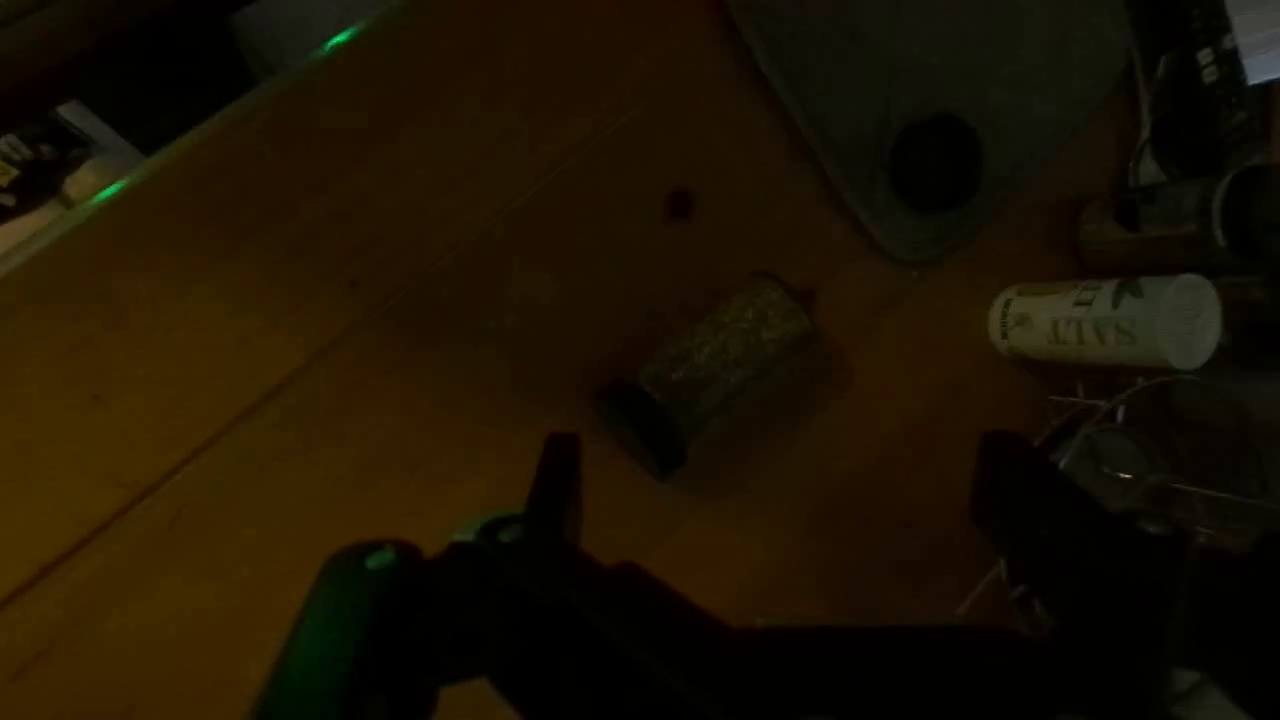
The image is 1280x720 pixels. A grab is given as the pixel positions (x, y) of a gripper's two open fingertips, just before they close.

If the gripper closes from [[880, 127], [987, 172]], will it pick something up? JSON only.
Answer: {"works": true}

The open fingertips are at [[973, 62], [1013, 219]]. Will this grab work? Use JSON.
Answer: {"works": false, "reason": "misses"}

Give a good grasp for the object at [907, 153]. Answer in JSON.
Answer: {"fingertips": [[916, 96], [947, 236]]}

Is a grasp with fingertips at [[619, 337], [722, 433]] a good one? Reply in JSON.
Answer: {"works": true}

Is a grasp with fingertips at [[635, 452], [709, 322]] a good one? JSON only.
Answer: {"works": false, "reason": "too_narrow"}

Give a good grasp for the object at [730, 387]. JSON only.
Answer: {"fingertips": [[613, 304], [744, 446]]}

